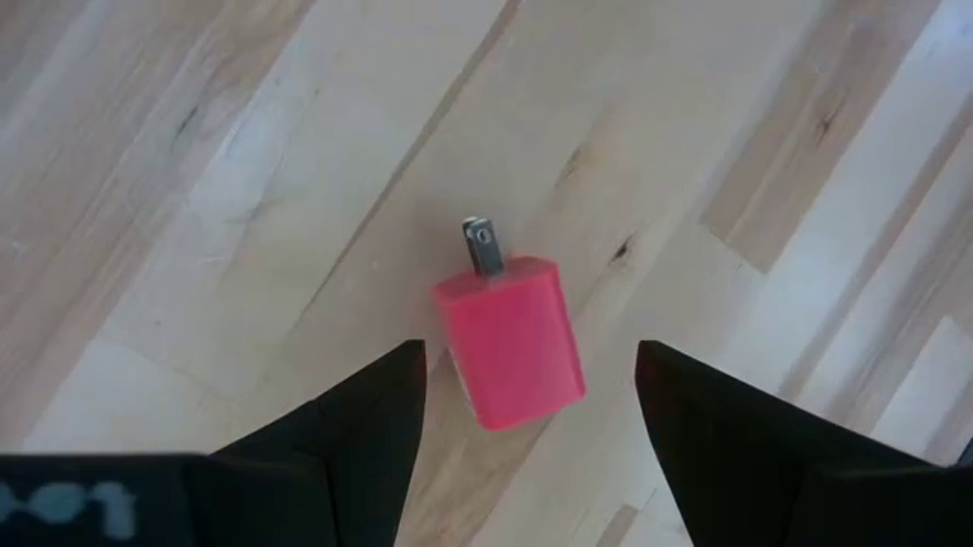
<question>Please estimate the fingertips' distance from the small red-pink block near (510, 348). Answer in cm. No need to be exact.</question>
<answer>Around 2 cm to the small red-pink block near (510, 348).</answer>
